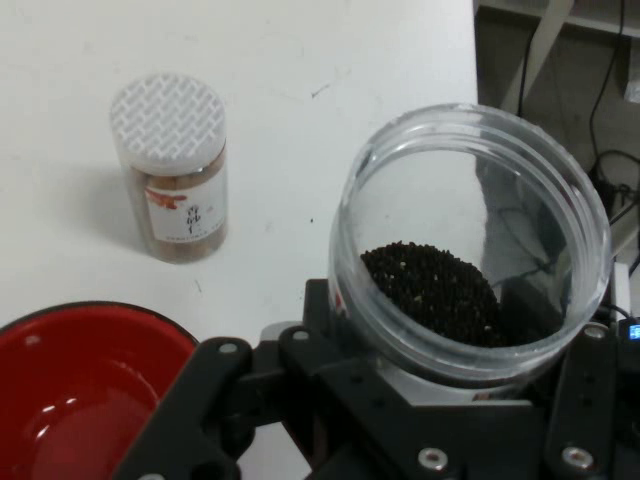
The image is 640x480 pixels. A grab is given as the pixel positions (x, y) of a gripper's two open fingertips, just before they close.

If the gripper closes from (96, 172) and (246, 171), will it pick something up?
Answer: Yes

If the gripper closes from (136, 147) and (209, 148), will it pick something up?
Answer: No

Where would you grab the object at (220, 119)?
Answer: [[99, 156], [243, 142]]

